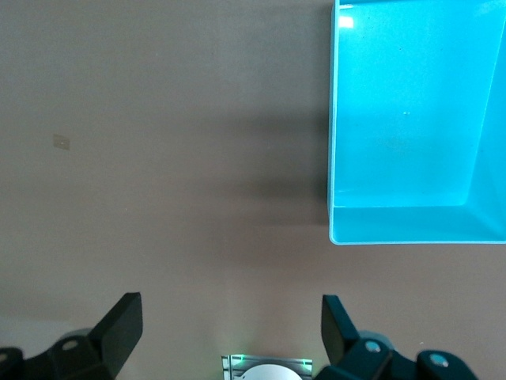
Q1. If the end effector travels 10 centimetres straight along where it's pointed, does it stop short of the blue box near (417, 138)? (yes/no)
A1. Yes

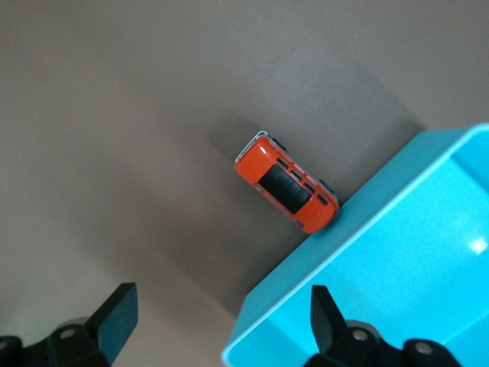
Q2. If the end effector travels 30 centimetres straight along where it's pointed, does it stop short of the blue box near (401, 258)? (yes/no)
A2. No

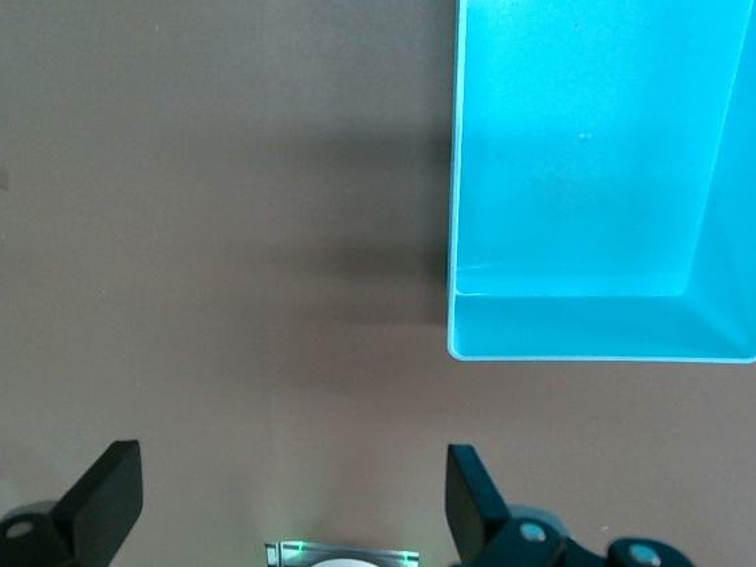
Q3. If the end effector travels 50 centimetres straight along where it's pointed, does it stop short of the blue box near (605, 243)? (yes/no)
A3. No

